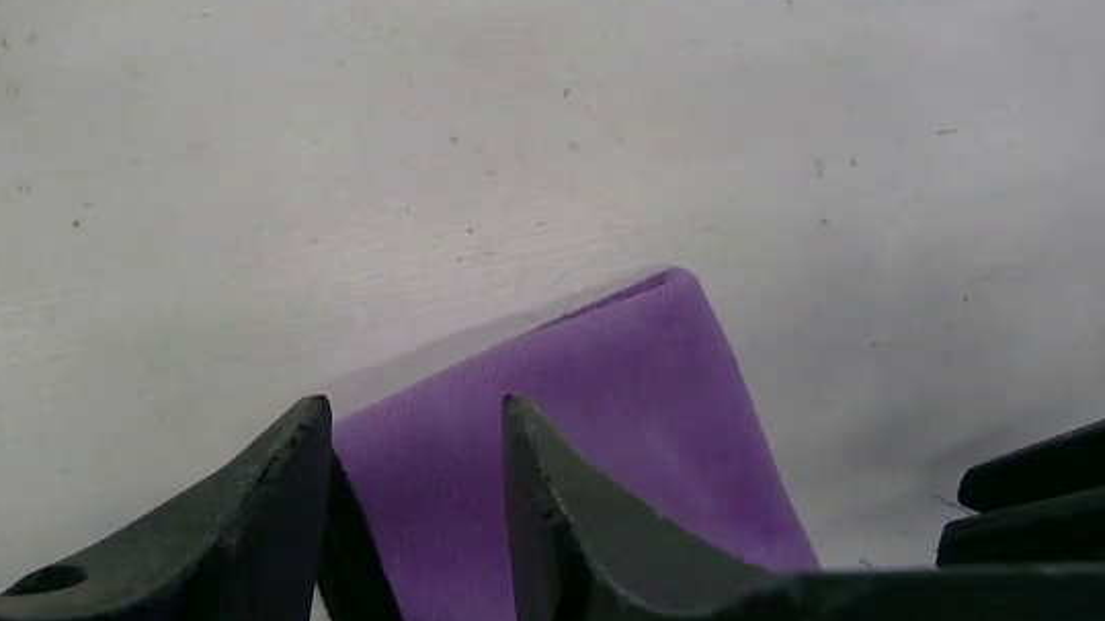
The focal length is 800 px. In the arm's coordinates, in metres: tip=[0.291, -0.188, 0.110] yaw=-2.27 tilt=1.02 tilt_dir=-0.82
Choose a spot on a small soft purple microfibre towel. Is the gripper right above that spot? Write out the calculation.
Small soft purple microfibre towel: at (638, 376)
Going straight down, the gripper lands at: (367, 408)
Error right in the image: about 0.088 m
Error up in the image: about 0.012 m
Image right, in the arm's axes = (cos(yaw), sin(yaw)) = (cos(-2.27), sin(-2.27)) = (-0.644, -0.765)
Image up, in the arm's axes = (-sin(yaw), cos(yaw)) = (0.765, -0.644)
Move = error right * image right + error up * image up = 0.088 * (-0.644, -0.765) + 0.012 * (0.765, -0.644) = (-0.047, -0.075) m
Target = tip + move = (0.291, -0.188) + (-0.047, -0.075) = (0.244, -0.263) m
Length of the move = sqrt((-0.047)^2 + (-0.075)^2) = 0.089 m
Lined up (within 0.02 m)? 0.089 >= 0.02, so no
